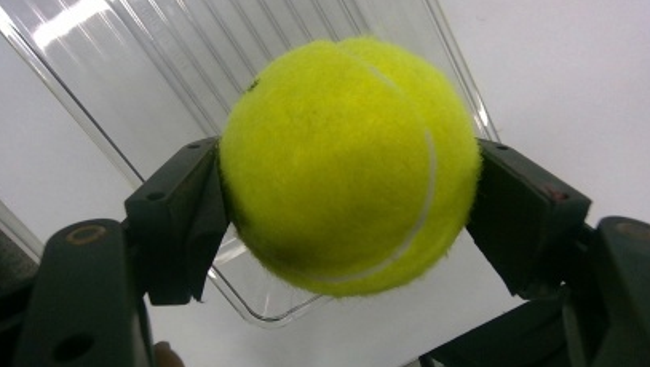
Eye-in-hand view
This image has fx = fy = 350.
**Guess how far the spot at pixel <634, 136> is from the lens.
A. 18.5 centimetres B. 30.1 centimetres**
A.

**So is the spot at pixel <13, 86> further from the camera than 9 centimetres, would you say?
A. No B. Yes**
B.

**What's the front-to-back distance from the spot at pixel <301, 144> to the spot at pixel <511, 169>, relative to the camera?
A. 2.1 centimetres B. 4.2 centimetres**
A.

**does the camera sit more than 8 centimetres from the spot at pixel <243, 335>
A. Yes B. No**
A.

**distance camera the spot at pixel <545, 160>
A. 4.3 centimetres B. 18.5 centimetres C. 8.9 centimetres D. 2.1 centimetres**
B.

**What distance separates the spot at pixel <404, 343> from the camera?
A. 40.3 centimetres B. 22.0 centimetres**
B.

